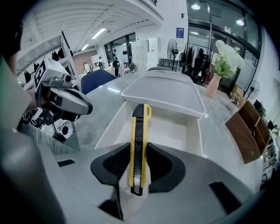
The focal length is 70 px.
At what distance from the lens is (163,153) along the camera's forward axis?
0.216ft

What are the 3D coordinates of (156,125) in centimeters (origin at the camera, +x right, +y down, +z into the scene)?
(4.4, 3.8, 16.8)

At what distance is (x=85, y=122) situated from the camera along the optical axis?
0.695ft

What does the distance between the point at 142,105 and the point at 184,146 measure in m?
0.132

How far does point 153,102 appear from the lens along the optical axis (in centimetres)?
13.0

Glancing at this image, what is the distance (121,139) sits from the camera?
0.488 ft

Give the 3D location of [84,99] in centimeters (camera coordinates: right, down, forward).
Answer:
(-11.4, -2.3, 11.1)

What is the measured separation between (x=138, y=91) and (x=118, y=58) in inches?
197.40

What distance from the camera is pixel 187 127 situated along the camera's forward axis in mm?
140

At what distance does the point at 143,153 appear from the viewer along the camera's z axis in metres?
0.096

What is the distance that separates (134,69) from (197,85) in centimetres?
354.8

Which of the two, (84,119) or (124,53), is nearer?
(84,119)

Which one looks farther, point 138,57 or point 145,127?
point 138,57

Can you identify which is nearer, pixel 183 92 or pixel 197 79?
pixel 183 92

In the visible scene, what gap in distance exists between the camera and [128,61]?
11.329ft

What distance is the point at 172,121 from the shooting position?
0.169 meters

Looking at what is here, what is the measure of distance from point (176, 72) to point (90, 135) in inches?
16.90

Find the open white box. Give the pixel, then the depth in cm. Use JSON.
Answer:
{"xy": [175, 131], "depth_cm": 15.1}
